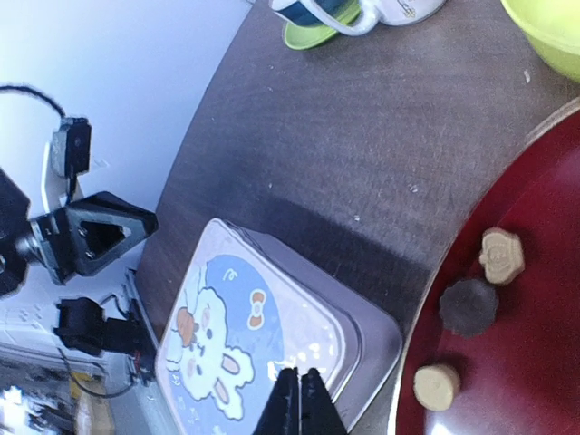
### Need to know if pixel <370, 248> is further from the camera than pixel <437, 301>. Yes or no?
Yes.

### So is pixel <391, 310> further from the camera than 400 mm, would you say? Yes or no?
No.

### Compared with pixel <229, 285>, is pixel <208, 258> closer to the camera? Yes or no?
No.

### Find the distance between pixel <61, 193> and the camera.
About 229 mm.

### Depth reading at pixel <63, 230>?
About 213 mm.

